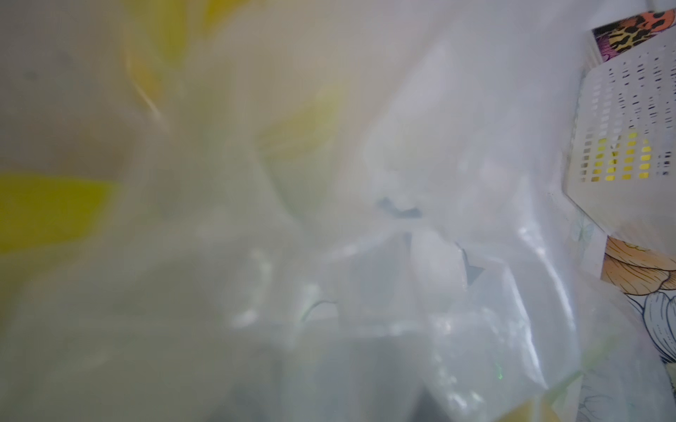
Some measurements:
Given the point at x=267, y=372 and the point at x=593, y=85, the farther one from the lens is the point at x=593, y=85.
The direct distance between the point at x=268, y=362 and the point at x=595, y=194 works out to 45.1 centimetres.
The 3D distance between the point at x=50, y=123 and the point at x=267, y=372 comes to 11.3 centimetres.
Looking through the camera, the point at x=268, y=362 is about 7.3 centimetres away.
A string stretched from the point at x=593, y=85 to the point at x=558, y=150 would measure 11.3 centimetres.
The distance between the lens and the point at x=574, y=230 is 39.0 centimetres.
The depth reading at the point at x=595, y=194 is 31.7 centimetres.
